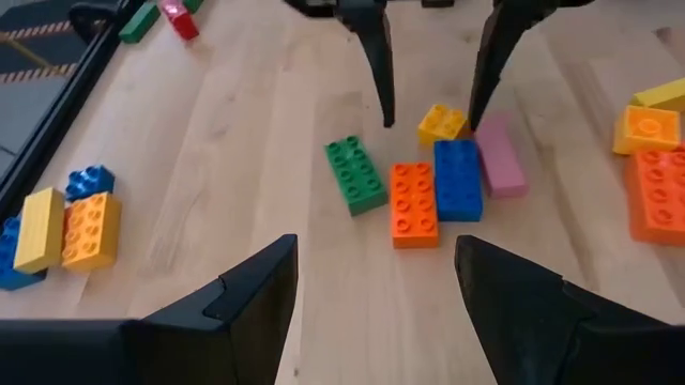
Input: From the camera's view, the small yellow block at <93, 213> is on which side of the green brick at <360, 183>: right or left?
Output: Left
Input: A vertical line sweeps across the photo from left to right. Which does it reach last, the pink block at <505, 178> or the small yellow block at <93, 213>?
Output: The pink block
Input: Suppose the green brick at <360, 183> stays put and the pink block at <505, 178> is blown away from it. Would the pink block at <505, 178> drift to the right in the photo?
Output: Yes
